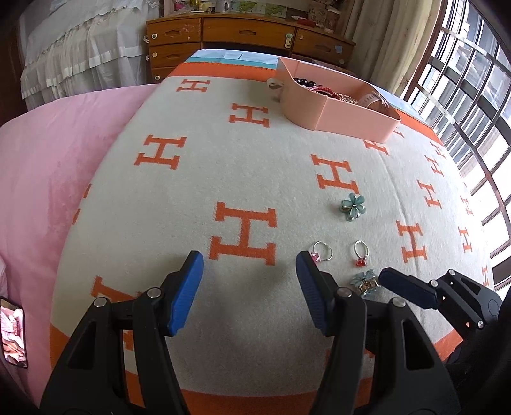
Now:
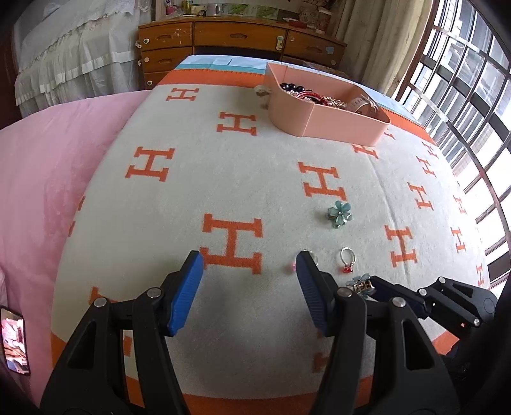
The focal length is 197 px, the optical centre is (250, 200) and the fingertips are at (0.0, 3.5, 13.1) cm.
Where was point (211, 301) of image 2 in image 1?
[221, 293]
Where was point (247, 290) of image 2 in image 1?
[259, 281]
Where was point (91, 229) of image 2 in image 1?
[96, 218]
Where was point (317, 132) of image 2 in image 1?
[330, 126]
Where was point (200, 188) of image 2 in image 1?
[212, 176]
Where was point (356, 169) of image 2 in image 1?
[368, 163]
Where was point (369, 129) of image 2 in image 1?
[380, 125]
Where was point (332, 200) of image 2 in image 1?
[345, 193]
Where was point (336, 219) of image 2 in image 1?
[350, 211]
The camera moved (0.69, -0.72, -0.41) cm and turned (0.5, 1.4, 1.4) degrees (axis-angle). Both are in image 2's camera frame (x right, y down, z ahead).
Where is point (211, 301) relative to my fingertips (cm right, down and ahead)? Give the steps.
In image 1: (221, 293)
Lens distortion: too large to triangulate
Estimated depth: about 11.9 cm
Right of the camera: about -2.6 cm
Down from the camera: about 6.9 cm
Offset = (right, down, depth) - fingertips = (-2.6, 6.9, 11.9) - (0.0, 3.5, 13.1) = (-2.6, 3.4, -1.2) cm
Would the fingertips close on that exact spot? no
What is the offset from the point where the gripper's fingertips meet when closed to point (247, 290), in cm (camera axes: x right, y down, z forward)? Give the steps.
In image 1: (259, 281)
Lens distortion: small
With the camera's turn undone = (259, 281) rotated by (-0.5, -1.4, -1.4) degrees = (256, 283)
Parallax in x = 256 - 247 = 9 px, too small to triangulate
Estimated depth: about 12.6 cm
Right of the camera: about -0.2 cm
Down from the camera: about 6.2 cm
Offset = (right, down, depth) - fingertips = (-0.2, 6.2, 12.6) - (0.0, 3.5, 13.1) = (-0.2, 2.7, -0.5) cm
Would the fingertips close on that exact spot? no
